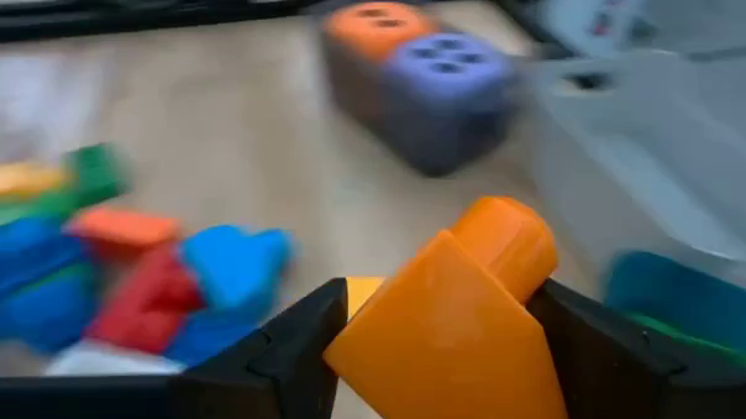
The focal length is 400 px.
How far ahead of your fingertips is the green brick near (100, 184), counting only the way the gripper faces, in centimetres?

About 20.8 centimetres

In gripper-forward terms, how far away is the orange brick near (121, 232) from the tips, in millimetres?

About 144 millimetres

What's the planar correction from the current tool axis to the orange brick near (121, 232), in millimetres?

Left: 190 millimetres, down: 39 millimetres

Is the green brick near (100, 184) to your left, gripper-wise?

Yes

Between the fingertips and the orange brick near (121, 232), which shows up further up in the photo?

The orange brick near (121, 232)

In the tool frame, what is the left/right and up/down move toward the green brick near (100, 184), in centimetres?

Left: 24.4 centimetres, down: 2.4 centimetres

